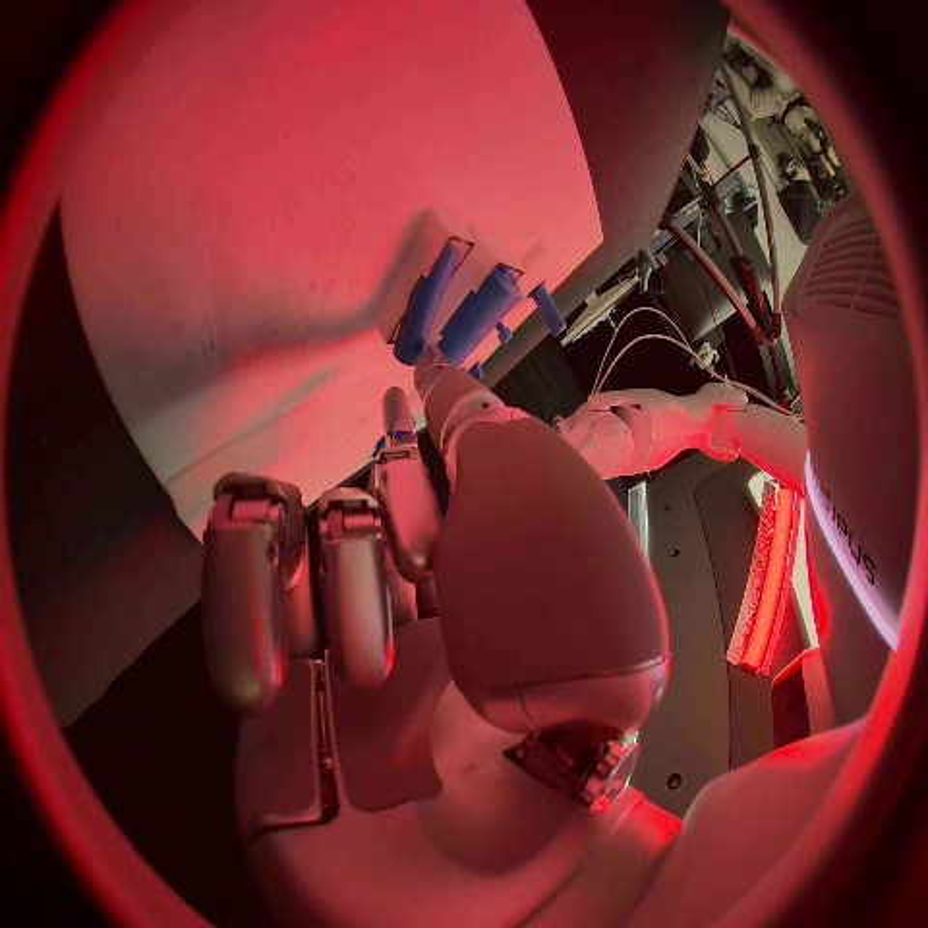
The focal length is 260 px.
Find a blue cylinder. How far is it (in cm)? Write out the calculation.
Location: (497, 294)
Opposite edges: (465, 301), (492, 326)
Apparent size = √((492 − 465)² + (326 − 301)²) = 37 px
Actual size ≈ 1.9 cm
Distance from the camera = focal length × actual size ÷ apparent size = 260 × 1.9 ÷ 37 = 13.4 cm
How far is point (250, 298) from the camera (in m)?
0.060
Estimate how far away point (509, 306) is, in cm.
13.0
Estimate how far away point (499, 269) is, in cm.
11.9
